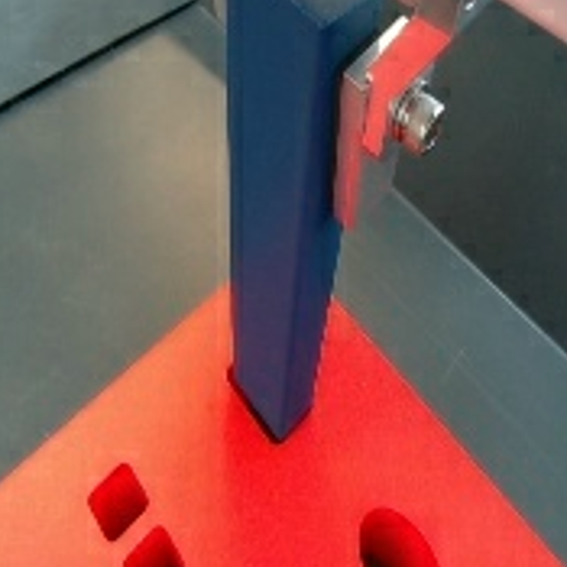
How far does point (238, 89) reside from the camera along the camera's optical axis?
129 millimetres

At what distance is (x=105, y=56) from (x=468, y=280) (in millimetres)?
305

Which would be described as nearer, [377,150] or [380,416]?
[377,150]

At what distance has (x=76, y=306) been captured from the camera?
0.977ft

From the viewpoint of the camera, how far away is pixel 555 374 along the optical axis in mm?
299

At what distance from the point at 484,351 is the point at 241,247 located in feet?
0.639

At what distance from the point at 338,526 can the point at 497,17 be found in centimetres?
22.1

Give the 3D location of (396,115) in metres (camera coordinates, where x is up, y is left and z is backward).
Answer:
(0.028, -0.025, -0.110)

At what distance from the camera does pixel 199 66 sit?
0.400 m

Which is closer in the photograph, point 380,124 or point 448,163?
point 380,124

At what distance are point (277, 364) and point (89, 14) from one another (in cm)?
31.1

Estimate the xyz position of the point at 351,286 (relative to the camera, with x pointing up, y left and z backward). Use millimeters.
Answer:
(-1, -43, -318)

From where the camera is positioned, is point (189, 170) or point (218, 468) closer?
point (218, 468)

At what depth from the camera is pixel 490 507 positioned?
212mm

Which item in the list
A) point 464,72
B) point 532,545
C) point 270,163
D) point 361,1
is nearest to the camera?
point 361,1

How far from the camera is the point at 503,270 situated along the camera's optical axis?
318 millimetres

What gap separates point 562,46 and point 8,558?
1.015 ft

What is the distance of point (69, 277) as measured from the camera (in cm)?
30.6

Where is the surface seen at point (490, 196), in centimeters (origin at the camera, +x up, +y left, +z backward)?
(4.1, -12.8, -30.9)

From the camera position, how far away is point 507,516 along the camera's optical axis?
210mm

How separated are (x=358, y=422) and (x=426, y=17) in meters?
0.150

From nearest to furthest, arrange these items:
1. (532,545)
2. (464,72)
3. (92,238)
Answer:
(532,545) < (464,72) < (92,238)

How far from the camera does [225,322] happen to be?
24.1 cm
